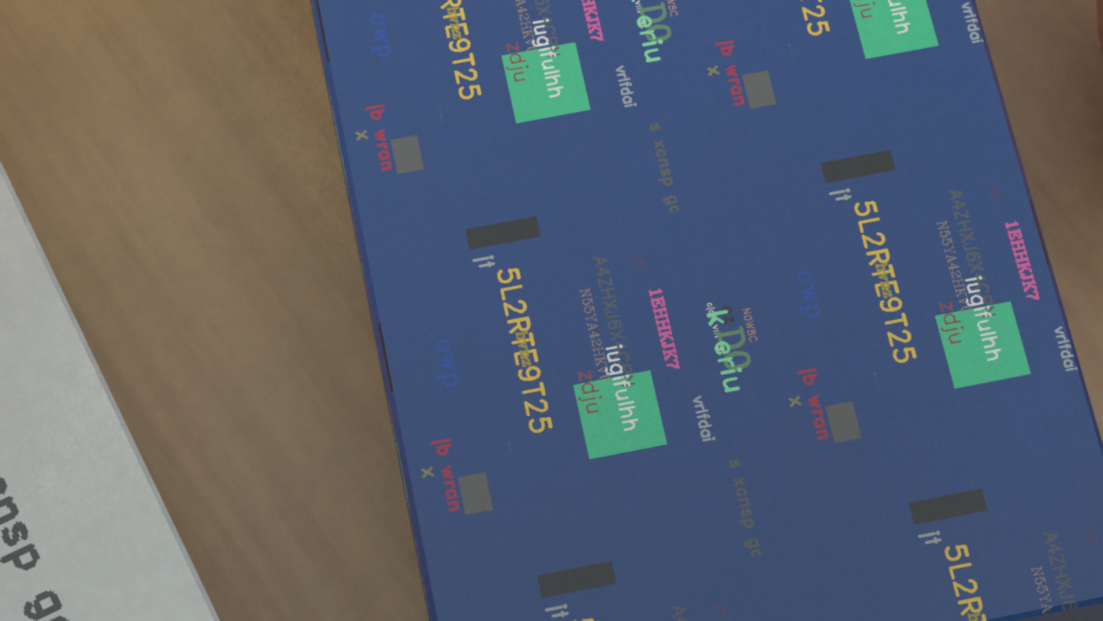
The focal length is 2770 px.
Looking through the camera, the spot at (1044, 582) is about sixteen inches away.
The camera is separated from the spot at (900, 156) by seventeen inches.
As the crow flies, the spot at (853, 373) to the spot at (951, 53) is two inches.
